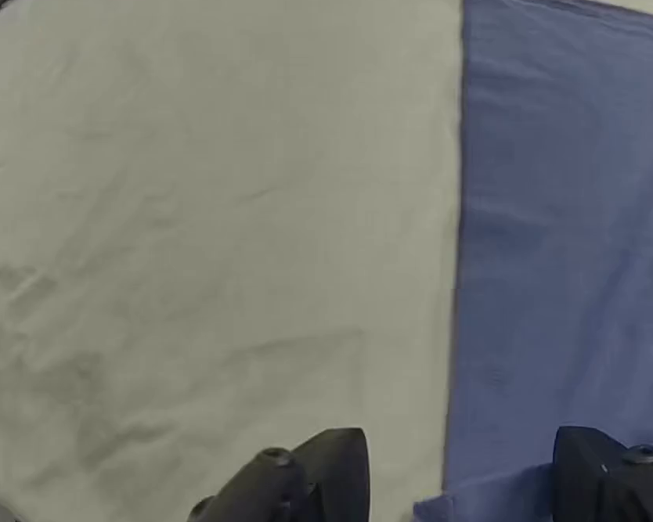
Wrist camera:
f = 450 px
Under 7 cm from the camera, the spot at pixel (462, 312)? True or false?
false

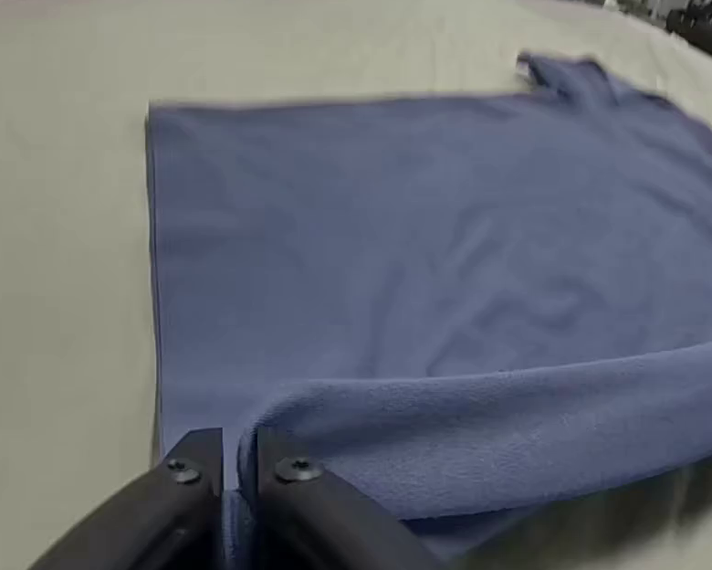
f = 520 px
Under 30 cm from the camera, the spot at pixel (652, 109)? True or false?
false

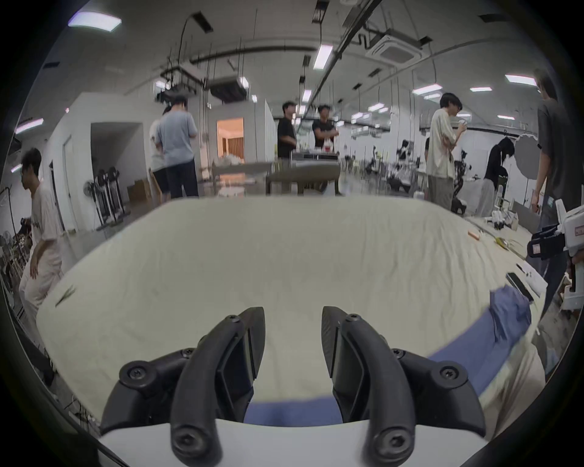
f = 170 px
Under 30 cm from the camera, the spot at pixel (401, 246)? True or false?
false

